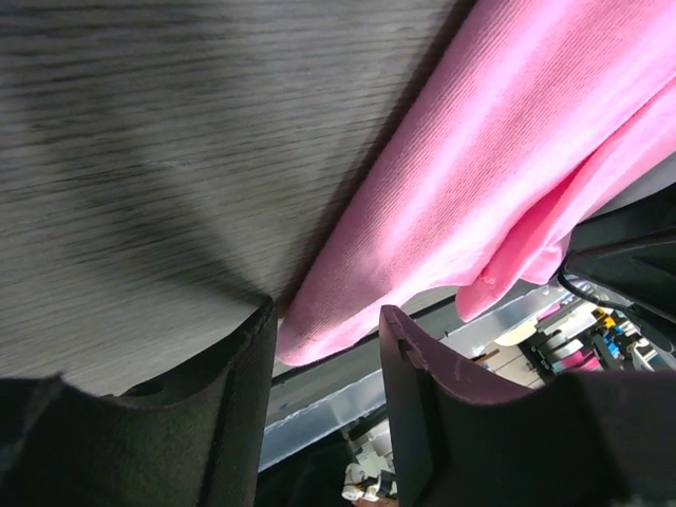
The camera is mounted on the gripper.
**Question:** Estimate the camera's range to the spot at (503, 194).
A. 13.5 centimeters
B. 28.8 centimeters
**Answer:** A.

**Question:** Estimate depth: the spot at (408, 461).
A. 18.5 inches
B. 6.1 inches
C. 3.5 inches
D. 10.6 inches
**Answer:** C.

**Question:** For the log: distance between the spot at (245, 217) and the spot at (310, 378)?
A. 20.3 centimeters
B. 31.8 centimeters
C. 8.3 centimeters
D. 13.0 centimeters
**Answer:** A.

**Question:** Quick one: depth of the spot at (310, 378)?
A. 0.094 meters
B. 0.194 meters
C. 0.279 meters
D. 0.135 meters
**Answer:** C.

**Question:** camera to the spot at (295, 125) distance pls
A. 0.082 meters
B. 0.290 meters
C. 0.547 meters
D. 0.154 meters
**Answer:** A.

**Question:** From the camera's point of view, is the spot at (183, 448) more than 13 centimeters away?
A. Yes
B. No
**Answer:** B.

